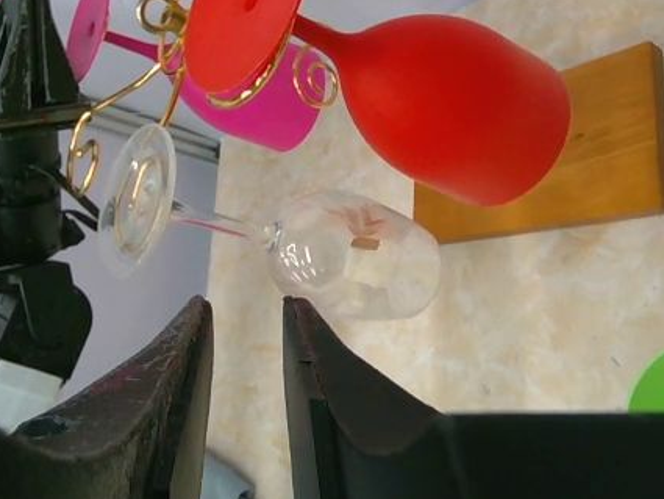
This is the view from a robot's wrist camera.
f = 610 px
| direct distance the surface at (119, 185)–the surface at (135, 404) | 8.2 inches |
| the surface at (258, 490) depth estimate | 28.0 inches |
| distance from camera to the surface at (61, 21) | 26.3 inches |
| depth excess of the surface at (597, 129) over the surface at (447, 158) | 7.3 inches |
